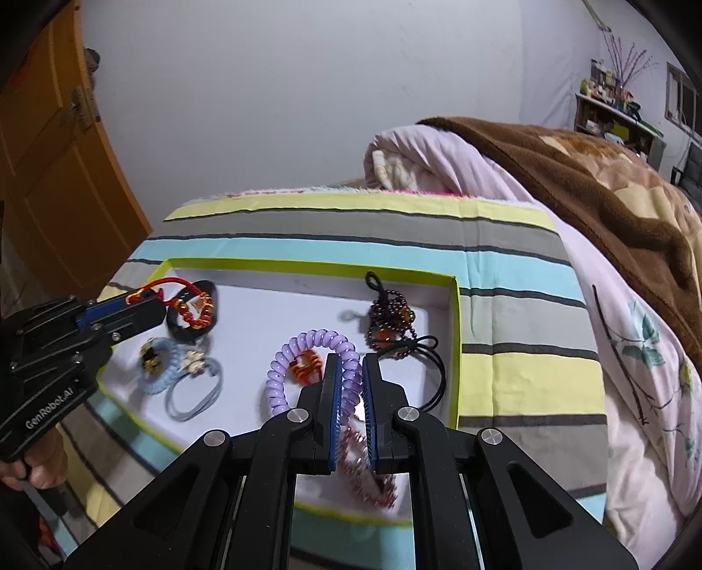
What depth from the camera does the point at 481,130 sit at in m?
0.439

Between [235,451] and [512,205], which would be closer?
[235,451]

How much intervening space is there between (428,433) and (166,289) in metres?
0.284

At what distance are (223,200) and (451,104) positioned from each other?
128.7cm

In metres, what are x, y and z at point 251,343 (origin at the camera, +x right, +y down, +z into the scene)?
(-0.075, 0.037, 0.195)

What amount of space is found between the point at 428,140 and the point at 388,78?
82.2 cm

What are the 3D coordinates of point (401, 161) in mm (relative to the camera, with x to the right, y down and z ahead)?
(110, -280, 512)

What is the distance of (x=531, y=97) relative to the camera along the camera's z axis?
103.8cm

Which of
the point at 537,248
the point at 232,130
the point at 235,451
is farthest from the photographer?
the point at 232,130

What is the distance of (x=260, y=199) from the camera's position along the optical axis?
35.1 centimetres

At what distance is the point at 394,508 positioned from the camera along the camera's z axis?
0.109m

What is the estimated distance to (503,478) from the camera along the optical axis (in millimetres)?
48

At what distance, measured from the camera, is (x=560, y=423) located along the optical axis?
117 mm

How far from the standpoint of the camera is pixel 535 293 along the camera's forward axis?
18.5 cm

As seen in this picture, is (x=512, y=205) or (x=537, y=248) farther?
(x=512, y=205)

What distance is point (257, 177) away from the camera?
3.733ft

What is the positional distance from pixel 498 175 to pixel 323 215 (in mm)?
306
